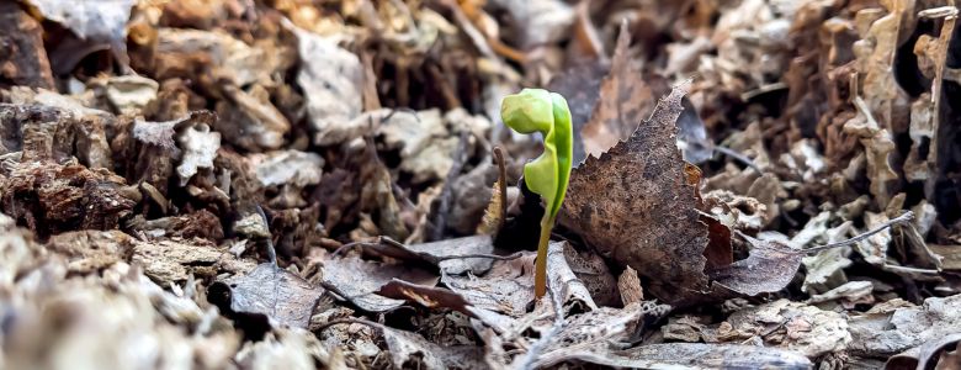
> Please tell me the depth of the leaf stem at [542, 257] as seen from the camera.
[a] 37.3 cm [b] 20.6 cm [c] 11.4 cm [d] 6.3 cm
b
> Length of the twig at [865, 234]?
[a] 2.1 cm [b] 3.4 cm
a
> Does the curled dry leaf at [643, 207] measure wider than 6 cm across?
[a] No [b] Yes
a
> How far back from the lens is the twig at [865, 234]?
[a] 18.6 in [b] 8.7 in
b
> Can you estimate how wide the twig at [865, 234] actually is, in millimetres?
1 mm
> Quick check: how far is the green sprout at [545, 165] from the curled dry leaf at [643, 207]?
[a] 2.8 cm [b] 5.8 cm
a
